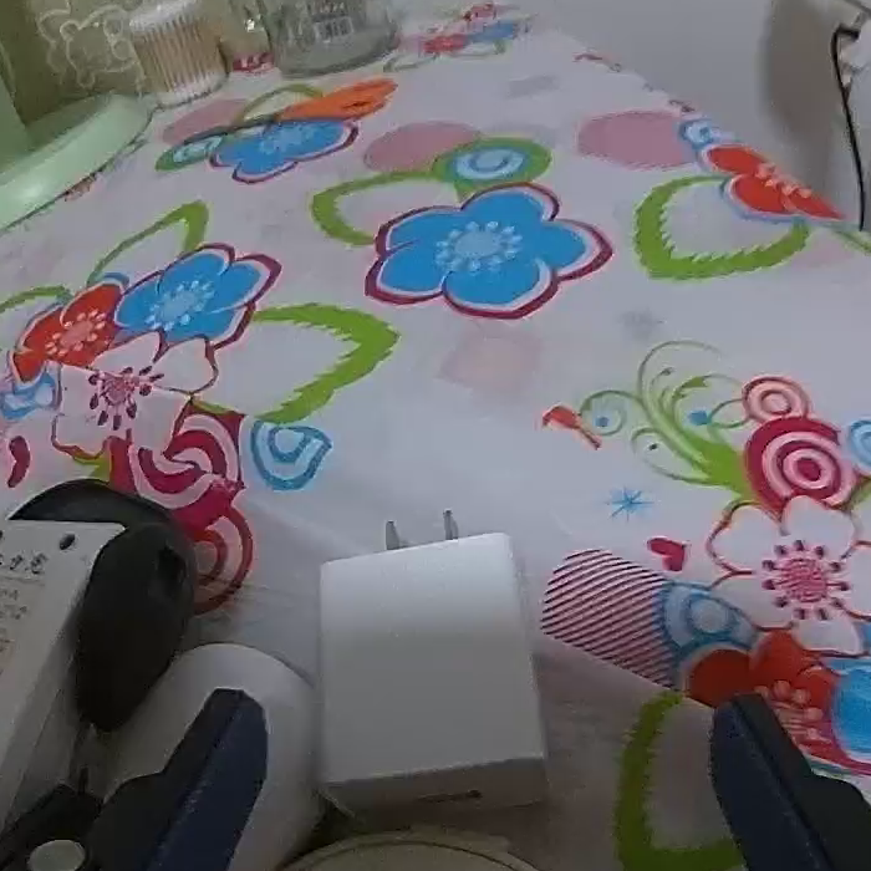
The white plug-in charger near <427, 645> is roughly 3.7 centimetres across.
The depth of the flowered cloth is 23.6 centimetres.
